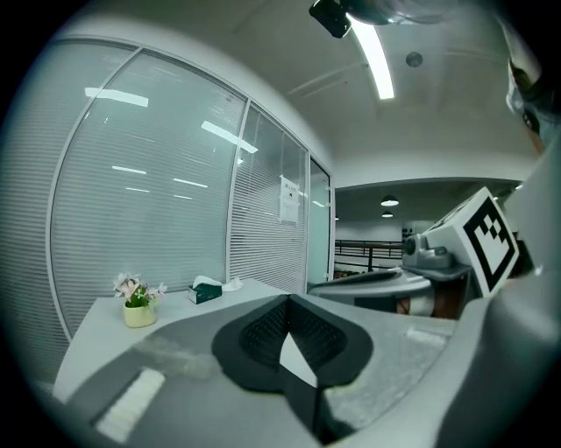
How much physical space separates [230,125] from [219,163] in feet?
1.209

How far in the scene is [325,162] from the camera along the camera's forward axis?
2.234 m

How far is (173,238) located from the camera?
61.4 centimetres

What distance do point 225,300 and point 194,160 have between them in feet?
2.777

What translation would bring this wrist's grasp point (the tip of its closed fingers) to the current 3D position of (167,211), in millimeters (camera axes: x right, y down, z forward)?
(-643, -133, 483)

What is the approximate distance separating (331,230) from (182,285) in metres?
2.306

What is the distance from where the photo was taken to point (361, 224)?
3.686 m

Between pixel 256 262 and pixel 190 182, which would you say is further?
pixel 256 262

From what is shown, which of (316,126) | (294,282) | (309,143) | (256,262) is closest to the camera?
(256,262)

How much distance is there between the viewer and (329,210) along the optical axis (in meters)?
2.392

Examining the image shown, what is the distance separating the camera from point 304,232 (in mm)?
1661

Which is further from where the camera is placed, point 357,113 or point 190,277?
point 357,113

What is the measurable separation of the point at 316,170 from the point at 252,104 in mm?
1337

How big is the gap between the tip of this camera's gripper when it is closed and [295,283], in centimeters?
153.4

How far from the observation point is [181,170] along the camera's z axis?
64.0 centimetres

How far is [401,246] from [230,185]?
2485 millimetres

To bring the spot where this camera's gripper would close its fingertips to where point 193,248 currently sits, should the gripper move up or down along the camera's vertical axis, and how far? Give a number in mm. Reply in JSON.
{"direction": "down", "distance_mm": 87}

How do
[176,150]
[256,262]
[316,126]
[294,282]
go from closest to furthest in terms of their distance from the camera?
[176,150], [256,262], [294,282], [316,126]

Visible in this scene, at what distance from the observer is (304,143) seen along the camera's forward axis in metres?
1.667

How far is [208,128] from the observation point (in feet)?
2.417

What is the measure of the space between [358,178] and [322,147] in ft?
2.878

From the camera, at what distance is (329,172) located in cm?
234.0

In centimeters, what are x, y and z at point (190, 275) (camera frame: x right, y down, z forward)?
(-55.6, 29.9, 67.5)

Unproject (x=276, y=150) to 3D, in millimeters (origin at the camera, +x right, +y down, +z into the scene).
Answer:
(-67, -802, 1283)

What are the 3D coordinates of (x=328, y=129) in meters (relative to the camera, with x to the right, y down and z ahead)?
(1.008, -2.141, 2.483)

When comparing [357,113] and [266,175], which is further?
[357,113]

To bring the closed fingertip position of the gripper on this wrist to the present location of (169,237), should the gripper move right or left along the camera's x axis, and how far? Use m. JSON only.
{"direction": "left", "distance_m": 0.634}
